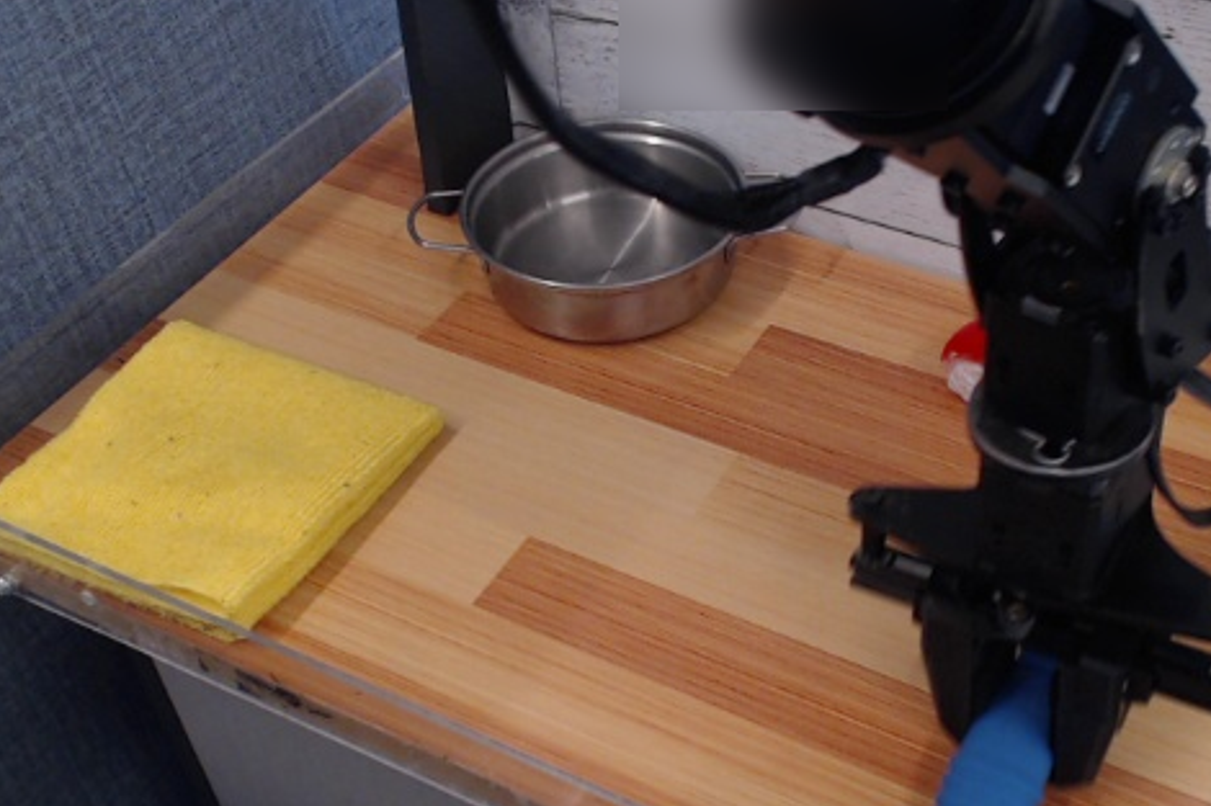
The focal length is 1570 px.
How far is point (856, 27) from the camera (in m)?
0.22
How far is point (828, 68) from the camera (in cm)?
23.2
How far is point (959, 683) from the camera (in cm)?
39.7
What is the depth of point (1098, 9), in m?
0.26
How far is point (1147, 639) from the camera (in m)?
0.37
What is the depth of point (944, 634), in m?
0.39
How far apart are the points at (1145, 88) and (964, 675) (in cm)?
17.0
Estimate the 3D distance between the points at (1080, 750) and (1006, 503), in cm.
7.5
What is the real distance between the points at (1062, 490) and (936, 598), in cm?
5.5
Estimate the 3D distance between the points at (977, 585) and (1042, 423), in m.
0.07
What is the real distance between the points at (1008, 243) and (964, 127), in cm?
10.7
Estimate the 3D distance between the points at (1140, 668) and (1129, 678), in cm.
0.6
